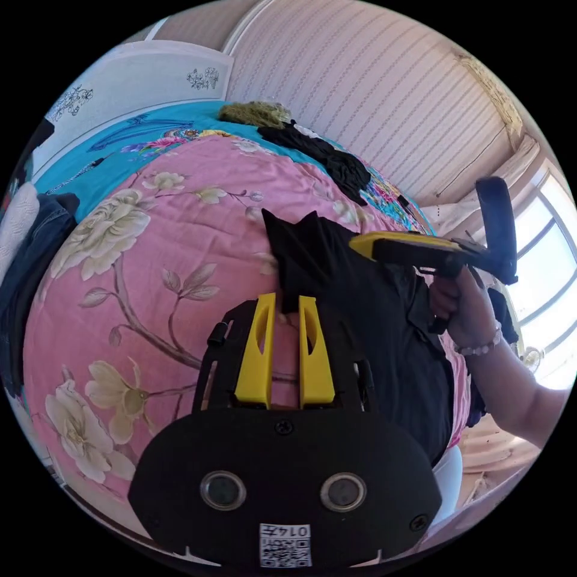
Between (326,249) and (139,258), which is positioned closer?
(139,258)

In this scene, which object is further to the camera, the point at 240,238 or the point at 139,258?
the point at 240,238

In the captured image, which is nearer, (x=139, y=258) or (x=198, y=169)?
(x=139, y=258)

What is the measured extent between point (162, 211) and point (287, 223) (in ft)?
0.621

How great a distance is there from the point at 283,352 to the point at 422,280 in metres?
0.476

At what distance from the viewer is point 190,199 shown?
0.669 feet

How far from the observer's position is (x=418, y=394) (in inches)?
8.85

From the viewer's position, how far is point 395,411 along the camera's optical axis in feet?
0.627

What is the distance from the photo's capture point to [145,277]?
13.4cm

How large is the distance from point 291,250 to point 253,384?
184 millimetres

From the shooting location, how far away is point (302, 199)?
1.033 feet

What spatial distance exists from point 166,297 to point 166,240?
78 mm

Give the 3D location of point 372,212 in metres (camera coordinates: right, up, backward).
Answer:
(0.249, 0.250, -0.445)

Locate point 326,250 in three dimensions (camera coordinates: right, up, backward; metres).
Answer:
(0.054, 0.066, -0.245)

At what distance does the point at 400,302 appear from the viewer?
12.30 inches

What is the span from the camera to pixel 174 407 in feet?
0.325

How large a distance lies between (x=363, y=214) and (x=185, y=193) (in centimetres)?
42.8

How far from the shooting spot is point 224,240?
19.6cm

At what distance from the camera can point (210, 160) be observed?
264mm

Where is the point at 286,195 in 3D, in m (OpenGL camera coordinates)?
(-0.007, 0.194, -0.297)

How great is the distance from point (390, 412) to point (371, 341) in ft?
0.384

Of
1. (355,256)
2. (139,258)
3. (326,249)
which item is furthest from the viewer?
(355,256)

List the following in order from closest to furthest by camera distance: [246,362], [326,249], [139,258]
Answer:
[246,362] < [139,258] < [326,249]
